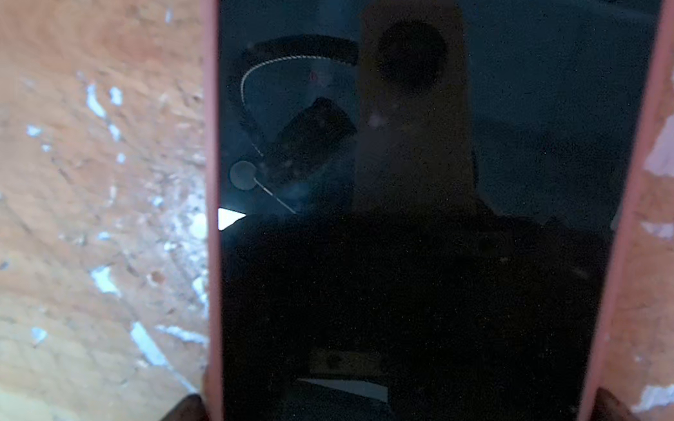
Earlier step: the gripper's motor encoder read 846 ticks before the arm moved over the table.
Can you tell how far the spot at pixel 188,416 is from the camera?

9.6 centimeters.

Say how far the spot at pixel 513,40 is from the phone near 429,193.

3.0 centimeters.

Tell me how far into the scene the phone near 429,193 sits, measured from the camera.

8.2 centimeters.

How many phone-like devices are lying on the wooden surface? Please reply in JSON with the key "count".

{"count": 1}

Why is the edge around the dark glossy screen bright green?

The edge around the screen isn't green; it is a pinkish red.

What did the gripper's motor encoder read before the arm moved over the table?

The gripper's motor encoder read 846 ticks.

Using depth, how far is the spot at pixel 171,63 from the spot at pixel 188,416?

6.5 centimeters.

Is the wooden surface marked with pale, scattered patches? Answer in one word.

Yes

